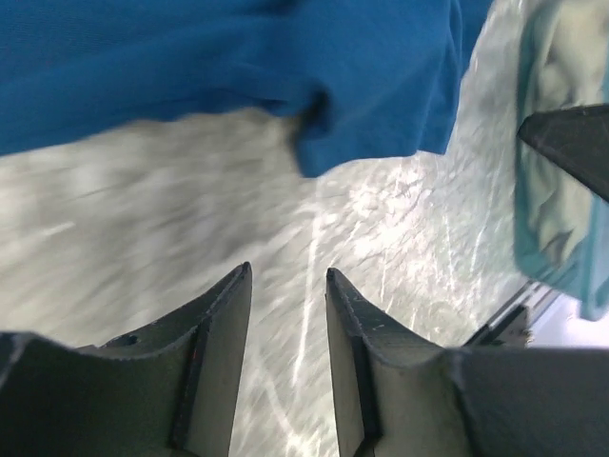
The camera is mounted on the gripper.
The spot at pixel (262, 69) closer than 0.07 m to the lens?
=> no
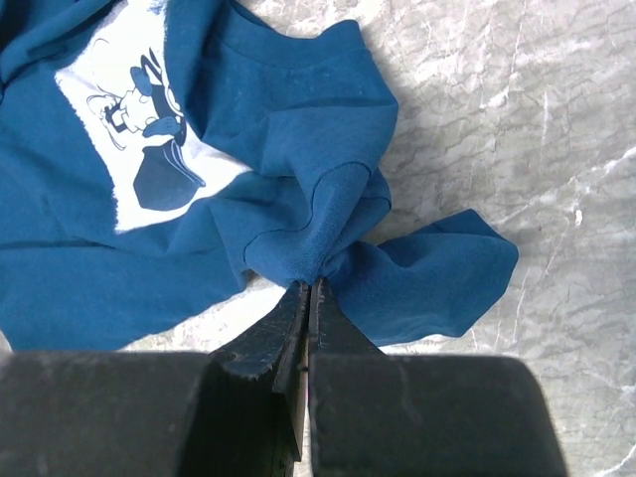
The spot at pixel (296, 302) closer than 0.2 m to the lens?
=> yes
